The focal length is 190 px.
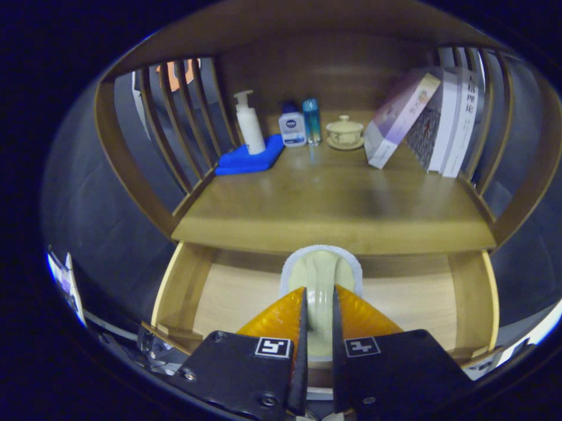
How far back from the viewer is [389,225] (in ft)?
0.699

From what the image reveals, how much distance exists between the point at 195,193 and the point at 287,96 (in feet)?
1.065

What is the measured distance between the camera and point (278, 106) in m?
0.397

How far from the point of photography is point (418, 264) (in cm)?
26.1

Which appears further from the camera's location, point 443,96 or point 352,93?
point 352,93

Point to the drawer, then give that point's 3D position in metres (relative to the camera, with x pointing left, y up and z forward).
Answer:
(221,292), at (0.123, -0.176, 0.317)

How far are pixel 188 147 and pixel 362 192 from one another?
340mm

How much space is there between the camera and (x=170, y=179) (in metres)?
0.329

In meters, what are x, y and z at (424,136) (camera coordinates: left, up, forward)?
(-0.269, 0.173, 0.261)

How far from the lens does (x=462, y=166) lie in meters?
0.220

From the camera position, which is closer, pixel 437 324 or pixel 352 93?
pixel 437 324

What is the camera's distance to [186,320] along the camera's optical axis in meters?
0.256

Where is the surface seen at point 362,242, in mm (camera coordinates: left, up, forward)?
(-95, -45, 204)

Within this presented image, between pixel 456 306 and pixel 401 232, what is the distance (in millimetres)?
214

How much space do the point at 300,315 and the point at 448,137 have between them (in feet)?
1.201

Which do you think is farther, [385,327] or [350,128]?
[350,128]

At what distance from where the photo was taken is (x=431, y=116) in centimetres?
20.9

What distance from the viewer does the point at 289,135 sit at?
421 mm

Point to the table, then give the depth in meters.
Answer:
(332, 204), 0.266 meters

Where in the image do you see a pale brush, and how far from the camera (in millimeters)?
(321, 275), 144 millimeters
